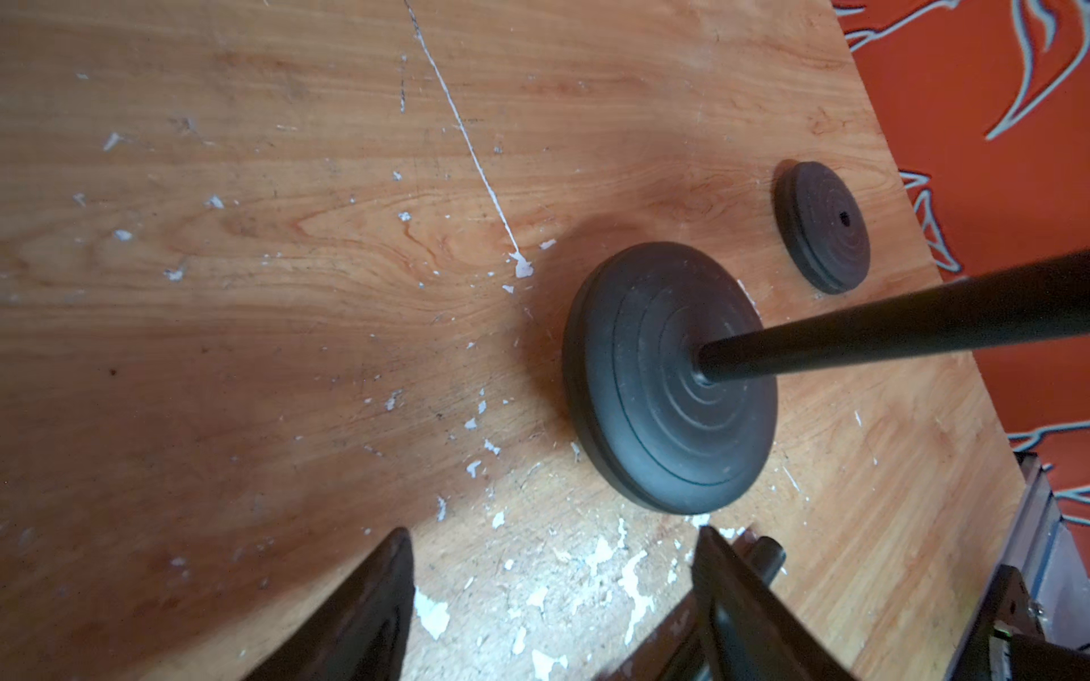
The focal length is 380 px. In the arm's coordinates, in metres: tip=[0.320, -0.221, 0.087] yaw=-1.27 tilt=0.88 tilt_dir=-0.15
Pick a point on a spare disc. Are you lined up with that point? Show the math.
Spare disc: at (826, 227)
Going straight down, the gripper lands at: (470, 511)
Offset right in the picture ~ 0.270 m
Offset up in the picture ~ 0.183 m
Picture right, in the arm's axes = (cos(yaw), sin(yaw)) = (cos(-1.27), sin(-1.27)) = (0.296, -0.955)
Picture up, in the arm's axes = (-sin(yaw), cos(yaw)) = (0.955, 0.296)
Move = offset right * picture right + offset up * picture up = 0.270 * (0.296, -0.955) + 0.183 * (0.955, 0.296) = (0.255, -0.204) m
New position = tip + move = (0.320, -0.221) + (0.255, -0.204) = (0.575, -0.425) m
Length of the move = sqrt(0.255**2 + (-0.204)**2) = 0.327 m
Lined up (within 0.02 m)? 0.327 >= 0.02, so no
